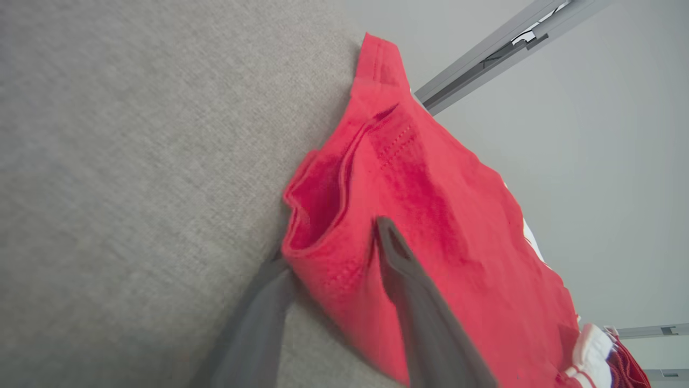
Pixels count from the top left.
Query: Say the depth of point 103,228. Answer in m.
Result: Around 0.066 m.
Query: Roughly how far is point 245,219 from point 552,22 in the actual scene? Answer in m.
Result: Somewhere around 0.547 m.
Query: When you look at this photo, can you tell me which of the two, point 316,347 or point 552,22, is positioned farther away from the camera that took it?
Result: Point 552,22 is further.
